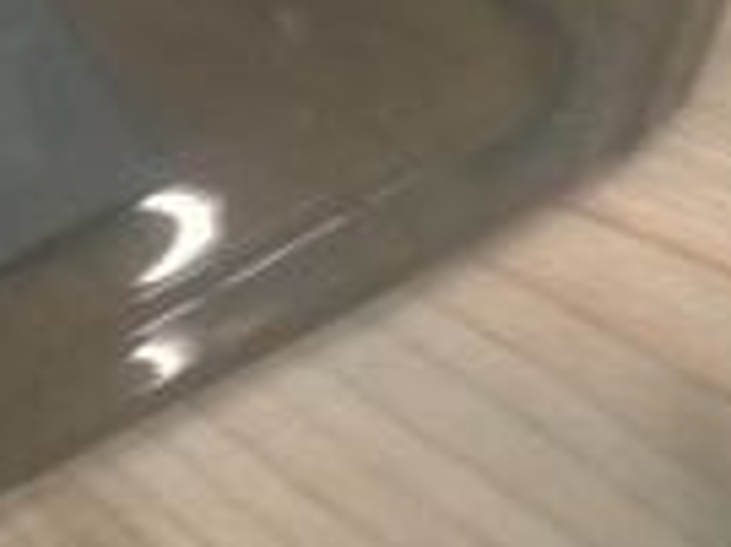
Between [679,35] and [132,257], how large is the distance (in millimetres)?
82

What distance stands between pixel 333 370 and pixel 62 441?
0.034 m

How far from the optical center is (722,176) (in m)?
0.156

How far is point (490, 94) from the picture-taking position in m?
0.167

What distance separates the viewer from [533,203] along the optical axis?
155mm

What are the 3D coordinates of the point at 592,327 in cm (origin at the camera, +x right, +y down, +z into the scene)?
(2.6, 0.7, 14.4)

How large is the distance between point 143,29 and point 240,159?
0.103ft

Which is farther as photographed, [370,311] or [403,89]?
[403,89]

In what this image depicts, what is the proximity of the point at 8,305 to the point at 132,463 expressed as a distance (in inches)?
1.19

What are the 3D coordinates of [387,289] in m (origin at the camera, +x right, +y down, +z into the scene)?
(0.002, 0.002, 0.148)

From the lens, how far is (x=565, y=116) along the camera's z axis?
0.164 metres

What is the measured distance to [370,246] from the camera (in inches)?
6.01

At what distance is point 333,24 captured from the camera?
17.7cm

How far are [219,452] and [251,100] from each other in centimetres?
5.6

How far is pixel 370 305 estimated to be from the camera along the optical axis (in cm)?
14.7

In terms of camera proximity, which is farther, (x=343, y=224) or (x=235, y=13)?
(x=235, y=13)

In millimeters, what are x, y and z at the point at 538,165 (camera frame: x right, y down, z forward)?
(22, -14, 159)

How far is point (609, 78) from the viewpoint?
0.168 m

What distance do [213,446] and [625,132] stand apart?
6.9cm

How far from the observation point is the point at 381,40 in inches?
6.89
